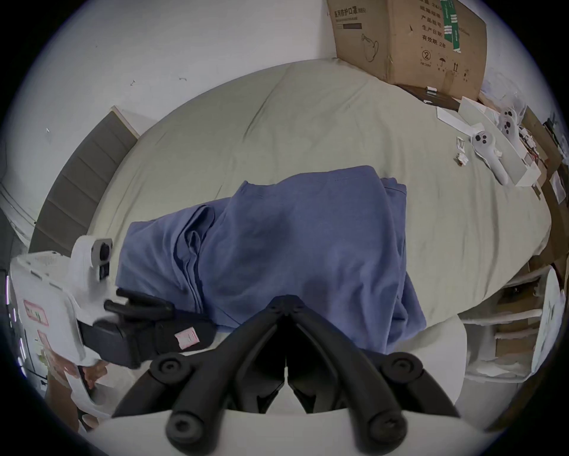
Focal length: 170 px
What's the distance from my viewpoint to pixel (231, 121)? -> 35.9 cm
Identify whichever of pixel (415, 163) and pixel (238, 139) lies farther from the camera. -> pixel (238, 139)
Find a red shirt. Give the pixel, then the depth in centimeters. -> There isn't a red shirt in this view.
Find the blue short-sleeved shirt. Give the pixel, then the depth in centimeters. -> (295, 246), 17.3 cm
